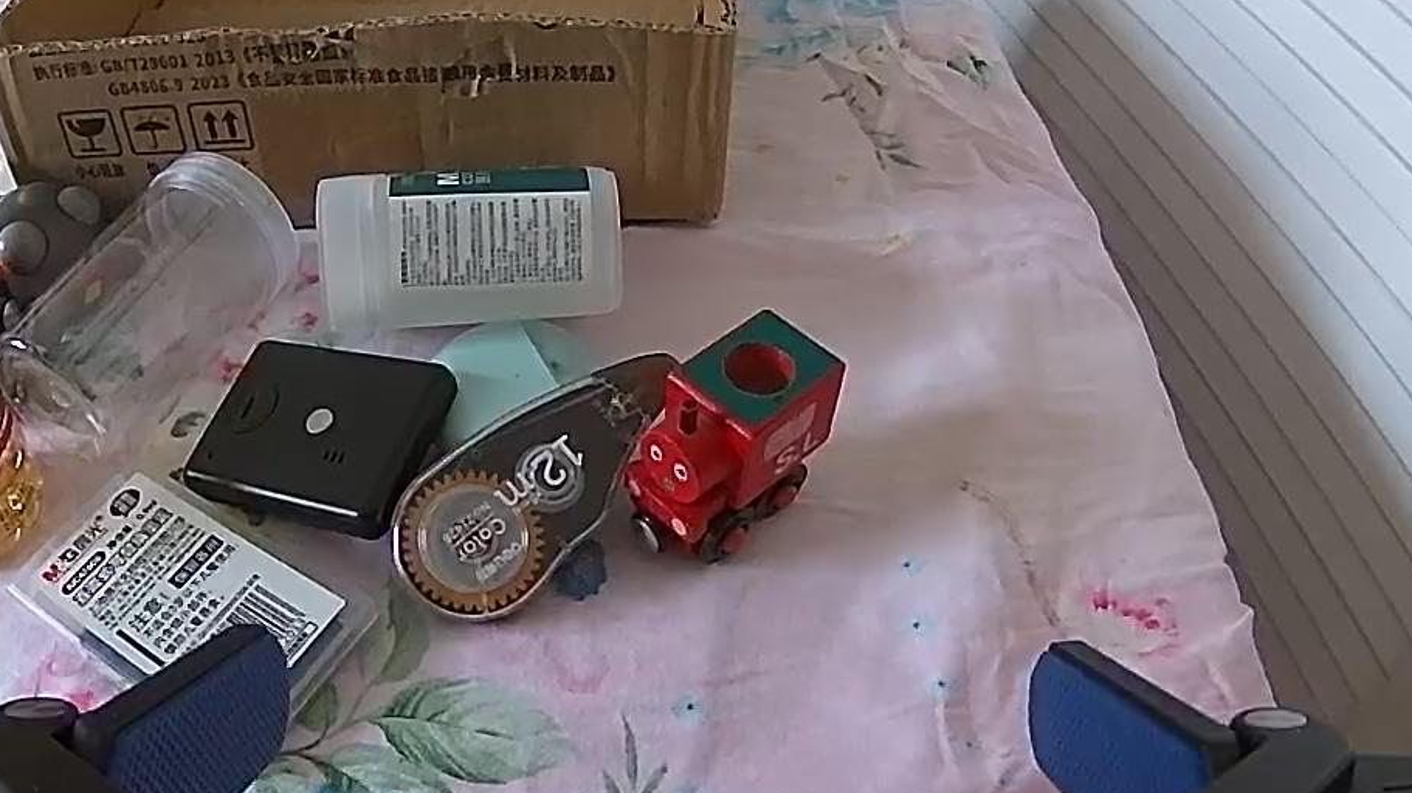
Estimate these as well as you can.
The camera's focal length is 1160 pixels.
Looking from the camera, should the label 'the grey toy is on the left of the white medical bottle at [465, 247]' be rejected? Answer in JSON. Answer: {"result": "no"}
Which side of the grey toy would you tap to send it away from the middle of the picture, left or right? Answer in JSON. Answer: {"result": "right"}
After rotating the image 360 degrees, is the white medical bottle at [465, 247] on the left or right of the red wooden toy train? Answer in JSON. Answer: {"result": "left"}
